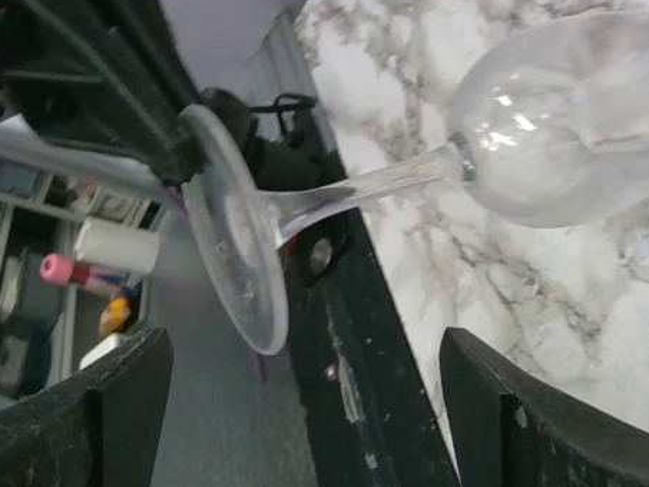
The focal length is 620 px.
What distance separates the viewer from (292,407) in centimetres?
51.0

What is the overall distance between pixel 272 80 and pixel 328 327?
35.2 centimetres

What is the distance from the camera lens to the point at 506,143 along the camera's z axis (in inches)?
7.84

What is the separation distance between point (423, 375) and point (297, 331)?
0.543 ft

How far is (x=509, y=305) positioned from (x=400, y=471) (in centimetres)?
12.9

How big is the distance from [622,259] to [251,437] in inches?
14.70

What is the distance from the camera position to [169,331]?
2.663 ft

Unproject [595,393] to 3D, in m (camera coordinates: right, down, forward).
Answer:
(0.129, 0.071, 0.292)

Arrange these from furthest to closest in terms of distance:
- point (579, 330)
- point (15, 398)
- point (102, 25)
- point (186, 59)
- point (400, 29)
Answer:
point (15, 398) → point (186, 59) → point (400, 29) → point (579, 330) → point (102, 25)

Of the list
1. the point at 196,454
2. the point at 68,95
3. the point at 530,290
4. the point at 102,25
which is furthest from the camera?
the point at 196,454

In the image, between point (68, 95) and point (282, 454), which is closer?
point (68, 95)

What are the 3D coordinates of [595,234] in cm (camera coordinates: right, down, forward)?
(13.8, -0.5, 31.5)

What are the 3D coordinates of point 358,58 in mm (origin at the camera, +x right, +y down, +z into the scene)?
(32, -170, 575)

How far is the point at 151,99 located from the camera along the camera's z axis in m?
0.164

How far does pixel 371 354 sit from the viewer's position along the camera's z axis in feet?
1.460

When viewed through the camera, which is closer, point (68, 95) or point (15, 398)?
point (68, 95)

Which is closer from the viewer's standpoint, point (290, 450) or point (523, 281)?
point (523, 281)

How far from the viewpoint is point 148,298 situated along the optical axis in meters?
0.923

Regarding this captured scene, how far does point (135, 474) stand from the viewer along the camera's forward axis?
11.7 centimetres

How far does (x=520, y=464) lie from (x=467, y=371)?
3.2 centimetres

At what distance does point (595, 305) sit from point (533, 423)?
244 millimetres

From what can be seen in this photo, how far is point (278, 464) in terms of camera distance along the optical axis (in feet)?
1.666

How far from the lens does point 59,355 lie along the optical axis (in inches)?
88.97
